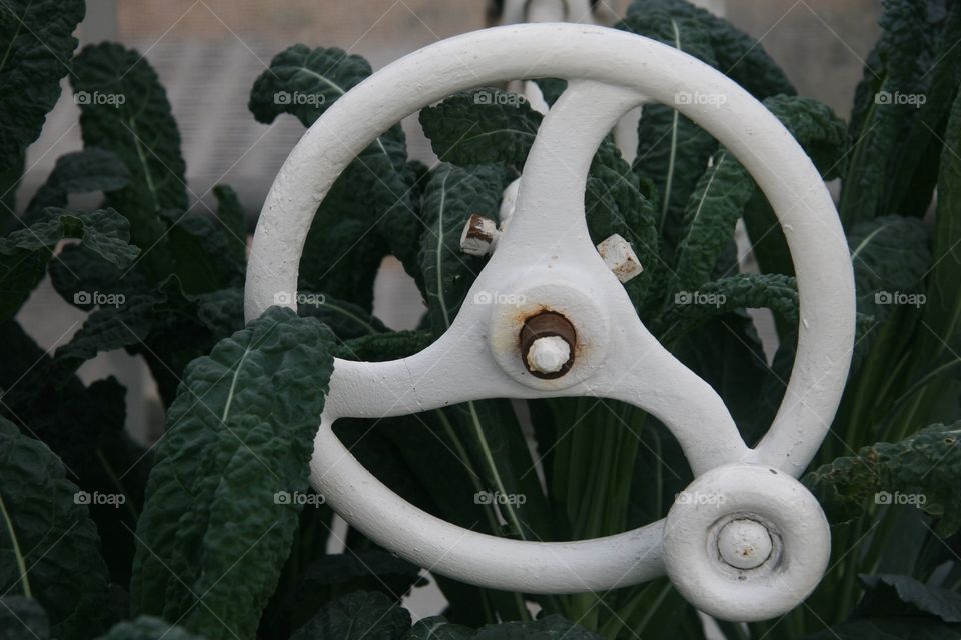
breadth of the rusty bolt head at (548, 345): 23 mm
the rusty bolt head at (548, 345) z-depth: 737 mm
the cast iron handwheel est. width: 251 mm
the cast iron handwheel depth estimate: 769 mm
